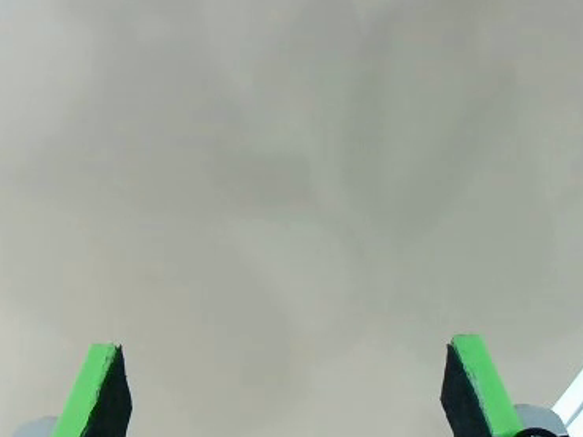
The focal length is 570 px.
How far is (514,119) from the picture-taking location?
12.83 inches

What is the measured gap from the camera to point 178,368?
1.086 ft

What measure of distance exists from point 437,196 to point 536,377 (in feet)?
0.44

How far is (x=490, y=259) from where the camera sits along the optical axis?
0.33m

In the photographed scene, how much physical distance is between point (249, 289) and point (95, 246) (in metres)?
0.10

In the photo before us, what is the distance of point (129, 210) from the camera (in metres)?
0.33

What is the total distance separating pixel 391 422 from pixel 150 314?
15.9cm

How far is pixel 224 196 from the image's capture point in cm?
32.9

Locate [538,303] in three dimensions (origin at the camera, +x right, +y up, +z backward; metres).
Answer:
(0.152, -0.053, -0.328)

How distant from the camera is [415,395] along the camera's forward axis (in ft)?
1.08

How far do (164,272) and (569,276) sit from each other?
0.25 m

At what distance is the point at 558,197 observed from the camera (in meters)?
0.33

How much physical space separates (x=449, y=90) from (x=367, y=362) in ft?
0.55

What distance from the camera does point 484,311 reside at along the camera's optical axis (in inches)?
12.92

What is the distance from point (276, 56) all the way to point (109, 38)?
0.342 feet

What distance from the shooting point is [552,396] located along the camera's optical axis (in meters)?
0.33

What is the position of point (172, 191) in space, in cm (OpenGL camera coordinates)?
(-6.9, 1.5, -32.9)

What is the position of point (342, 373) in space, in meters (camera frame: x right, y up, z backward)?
(0.030, -0.092, -0.330)
